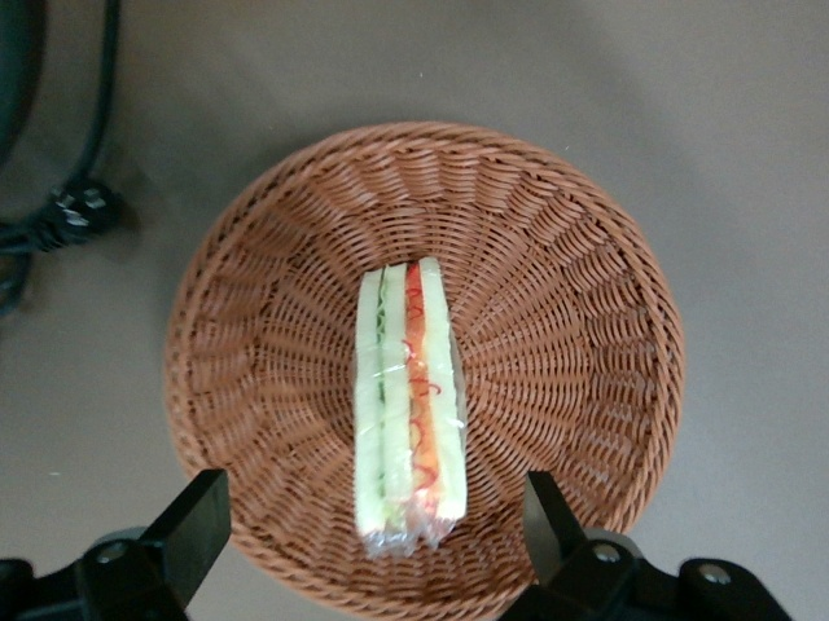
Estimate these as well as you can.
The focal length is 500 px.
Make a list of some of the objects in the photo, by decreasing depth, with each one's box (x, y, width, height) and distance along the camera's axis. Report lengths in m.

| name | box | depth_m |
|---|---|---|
| brown wicker basket | [166, 123, 517, 498] | 0.320 |
| wrapped sandwich | [354, 257, 112, 299] | 0.218 |

